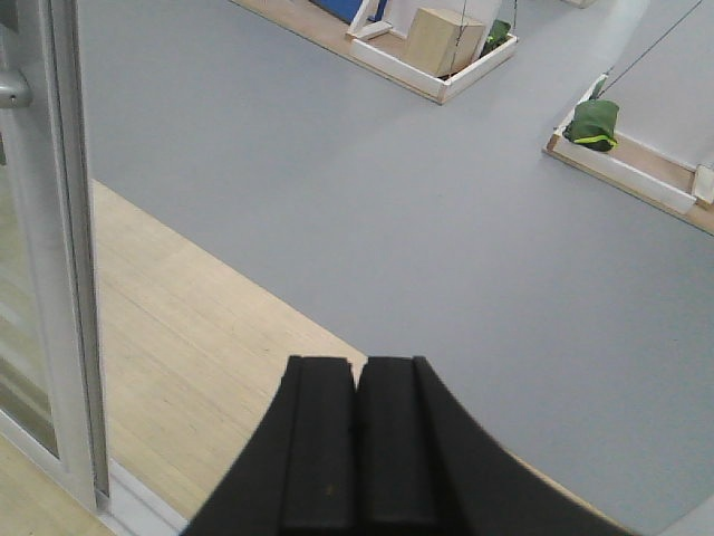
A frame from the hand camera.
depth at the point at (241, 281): 1.43 m
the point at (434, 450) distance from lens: 0.09 m
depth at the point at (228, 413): 1.15 m
